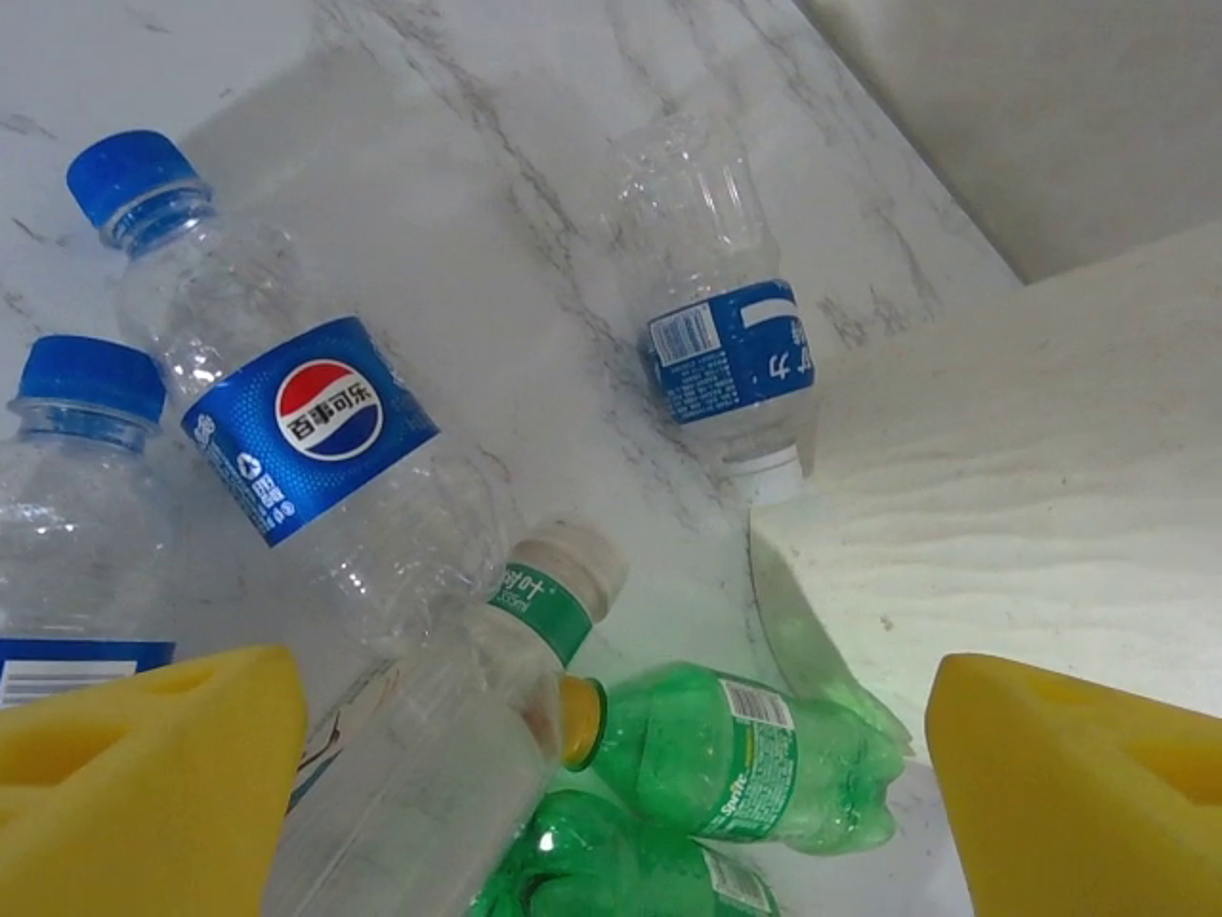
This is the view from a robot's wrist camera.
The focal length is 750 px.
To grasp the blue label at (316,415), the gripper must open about 2.1 inches.
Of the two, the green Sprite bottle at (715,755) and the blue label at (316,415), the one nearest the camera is the blue label.
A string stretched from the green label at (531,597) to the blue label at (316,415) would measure 3.6 inches.
